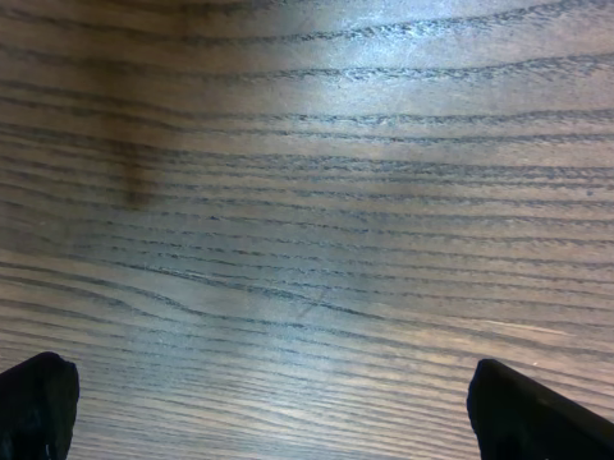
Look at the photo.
dist the surface at (x=210, y=228) to the surface at (x=65, y=256)? Reply in plain English.

The actual distance between the surface at (x=210, y=228) and the surface at (x=65, y=256) is close to 1.9 inches.

camera to the surface at (x=65, y=256) distance pls
Reply in plain English.

The surface at (x=65, y=256) appears at a camera distance of 4.9 inches.

What depth does the camera see the surface at (x=210, y=228) at? Reply in plain English.

The surface at (x=210, y=228) appears at a camera distance of 4.9 inches.

Work out how far the surface at (x=403, y=31) is from the camera's viewpoint. Reply in plain English.

In this image, the depth of the surface at (x=403, y=31) is roughly 4.2 inches.

Camera-to-surface at (x=234, y=192) range? Reply in plain English.

The surface at (x=234, y=192) appears at a camera distance of 4.7 inches.

Nearer to camera: the surface at (x=56, y=429), or the surface at (x=407, y=252)? Reply in plain English.

In the depth comparison of the surface at (x=56, y=429) and the surface at (x=407, y=252), the closer one is the surface at (x=56, y=429).

Q: distance between the surface at (x=407, y=252) and the surface at (x=234, y=192)? Reply in plain English.

As the crow flies, the surface at (x=407, y=252) to the surface at (x=234, y=192) is 2.3 inches.

